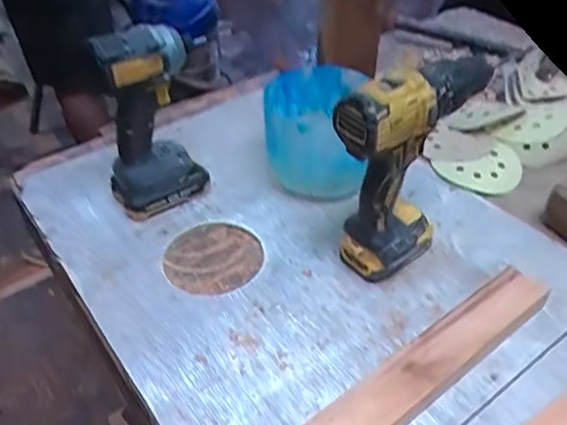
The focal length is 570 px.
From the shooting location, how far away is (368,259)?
60.9 centimetres

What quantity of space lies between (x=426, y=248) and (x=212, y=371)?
0.28 meters

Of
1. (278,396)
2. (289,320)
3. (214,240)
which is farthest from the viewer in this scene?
(214,240)

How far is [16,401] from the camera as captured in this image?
1.49 m

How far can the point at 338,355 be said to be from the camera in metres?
0.57

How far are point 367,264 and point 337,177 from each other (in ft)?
0.44

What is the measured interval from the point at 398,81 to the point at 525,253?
293mm

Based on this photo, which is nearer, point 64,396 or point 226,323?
point 226,323

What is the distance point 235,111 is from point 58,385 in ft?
3.30

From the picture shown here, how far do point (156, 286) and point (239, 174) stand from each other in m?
0.20

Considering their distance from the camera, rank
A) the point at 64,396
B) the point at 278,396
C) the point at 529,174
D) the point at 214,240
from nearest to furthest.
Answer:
the point at 278,396, the point at 214,240, the point at 529,174, the point at 64,396

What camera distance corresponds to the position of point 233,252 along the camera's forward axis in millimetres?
677

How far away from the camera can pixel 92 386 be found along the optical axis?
1.50 meters

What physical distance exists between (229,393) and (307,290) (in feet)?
0.47

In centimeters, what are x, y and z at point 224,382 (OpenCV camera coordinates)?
(-5.6, 16.2, 54.3)

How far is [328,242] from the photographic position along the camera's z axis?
0.67 m

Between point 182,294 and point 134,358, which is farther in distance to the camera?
point 182,294

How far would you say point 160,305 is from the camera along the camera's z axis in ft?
2.04

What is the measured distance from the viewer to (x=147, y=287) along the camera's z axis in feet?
2.11

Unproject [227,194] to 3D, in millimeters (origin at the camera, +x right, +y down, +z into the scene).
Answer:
(-74, -23, 748)

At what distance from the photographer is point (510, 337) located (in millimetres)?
573

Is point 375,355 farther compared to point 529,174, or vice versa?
point 529,174

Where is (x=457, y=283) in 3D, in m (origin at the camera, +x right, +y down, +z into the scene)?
(0.193, 0.079, 0.632)
